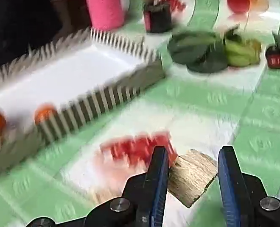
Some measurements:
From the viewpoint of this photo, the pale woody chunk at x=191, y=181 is 12.2 centimeters away.
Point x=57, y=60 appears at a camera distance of 48.5 centimeters.
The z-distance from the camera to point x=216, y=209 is 19.1 centimeters.
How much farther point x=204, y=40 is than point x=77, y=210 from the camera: 14.7 centimeters.
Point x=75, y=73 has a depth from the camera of 42.6 centimeters.
